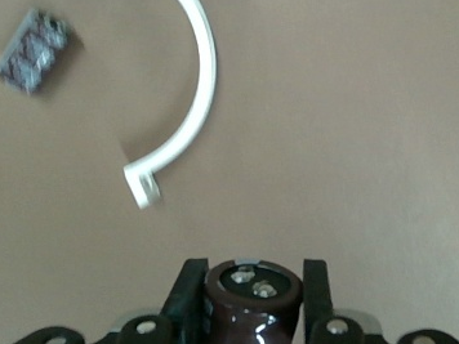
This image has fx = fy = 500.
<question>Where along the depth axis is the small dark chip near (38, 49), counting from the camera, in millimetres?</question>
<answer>306 mm.</answer>
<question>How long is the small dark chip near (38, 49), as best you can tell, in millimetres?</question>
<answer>50 mm.</answer>
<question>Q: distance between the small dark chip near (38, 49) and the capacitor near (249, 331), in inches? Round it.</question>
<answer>10 in.</answer>
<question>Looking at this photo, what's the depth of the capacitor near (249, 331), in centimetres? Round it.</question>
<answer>13 cm.</answer>
